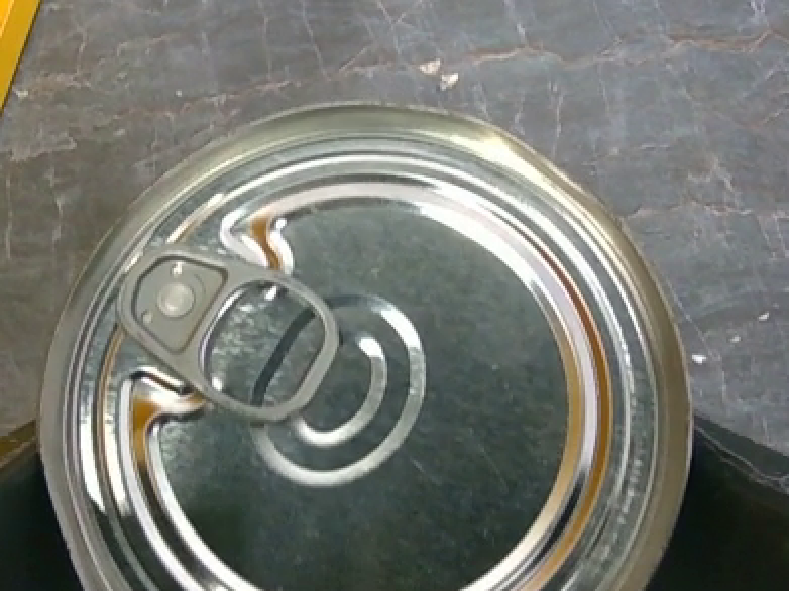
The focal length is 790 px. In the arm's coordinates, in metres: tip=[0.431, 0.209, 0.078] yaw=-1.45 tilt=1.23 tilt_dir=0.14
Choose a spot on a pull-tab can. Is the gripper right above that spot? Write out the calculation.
Pull-tab can: pixel (368, 422)
Where the gripper would land: (369, 397)
Error right in the picture ≈ 0.003 m
Error up in the picture ≈ -0.015 m
Picture right, in the arm's axes = (cos(yaw), sin(yaw)) = (cos(-1.45), sin(-1.45)) = (0.121, -0.993)
Picture up, in the arm's axes = (-sin(yaw), cos(yaw)) = (0.993, 0.121)
Move = error right · picture right + error up · picture up = 0.003 · (0.121, -0.993) + (-0.015) · (0.993, 0.121) = (-0.015, -0.005) m
Goal = tip + move = (0.431, 0.209) + (-0.015, -0.005) = (0.416, 0.204) m
Distance to move = √((-0.015)² + (-0.005)²) = 0.016 m
Lined up (within 0.02 m)? 0.016 < 0.02, so yes
